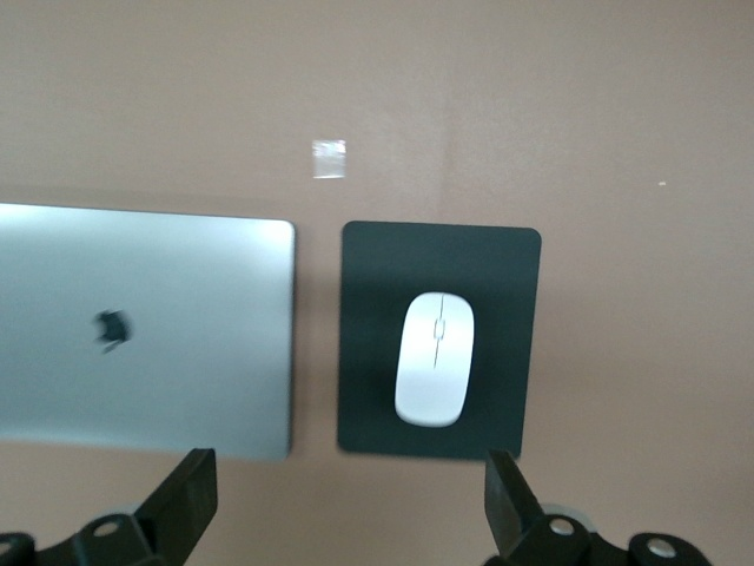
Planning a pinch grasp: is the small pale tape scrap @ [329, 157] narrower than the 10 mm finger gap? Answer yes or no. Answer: No
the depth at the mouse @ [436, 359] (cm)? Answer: Approximately 37.7 cm
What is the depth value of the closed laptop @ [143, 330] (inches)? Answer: Approximately 15.3 in
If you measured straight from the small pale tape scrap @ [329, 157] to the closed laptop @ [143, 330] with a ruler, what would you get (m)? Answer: Approximately 0.216 m
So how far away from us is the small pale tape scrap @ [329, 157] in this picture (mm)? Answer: Approximately 367 mm
